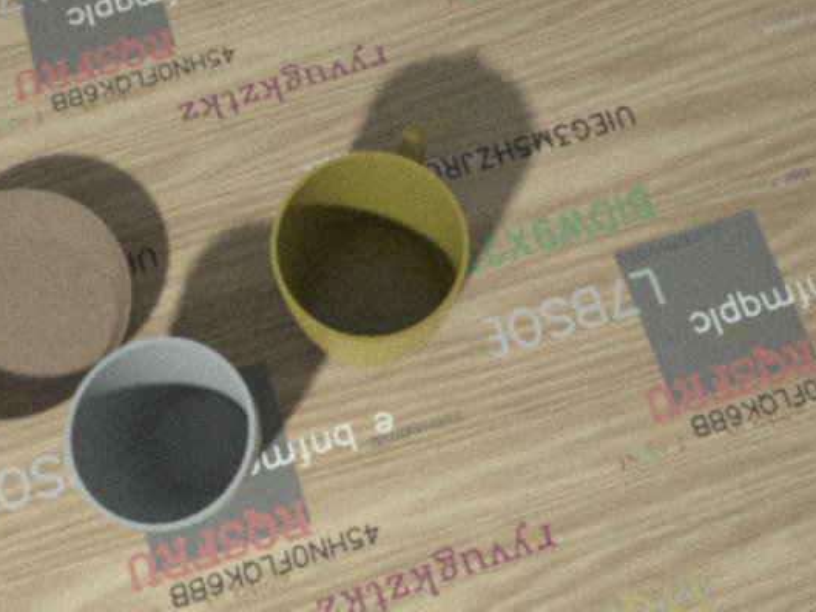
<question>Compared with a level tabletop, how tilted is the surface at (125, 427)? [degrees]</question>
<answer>About 81°.</answer>
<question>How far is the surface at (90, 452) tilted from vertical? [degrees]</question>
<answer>About 4°.</answer>
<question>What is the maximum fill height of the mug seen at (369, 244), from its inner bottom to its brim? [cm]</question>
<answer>About 9.3 cm.</answer>
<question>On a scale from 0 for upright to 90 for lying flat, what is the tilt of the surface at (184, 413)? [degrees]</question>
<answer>About 90°.</answer>
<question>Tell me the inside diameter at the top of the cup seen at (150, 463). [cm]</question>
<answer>About 6.9 cm.</answer>
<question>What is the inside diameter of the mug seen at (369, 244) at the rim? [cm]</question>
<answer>About 7.5 cm.</answer>
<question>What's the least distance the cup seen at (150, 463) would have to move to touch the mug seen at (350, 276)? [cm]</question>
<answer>About 3.3 cm.</answer>
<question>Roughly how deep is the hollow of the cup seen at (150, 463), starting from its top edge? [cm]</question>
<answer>About 8.6 cm.</answer>
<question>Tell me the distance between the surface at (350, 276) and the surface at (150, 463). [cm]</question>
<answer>About 13.1 cm.</answer>
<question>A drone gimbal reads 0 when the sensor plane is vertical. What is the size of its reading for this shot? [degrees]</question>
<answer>About 78°.</answer>
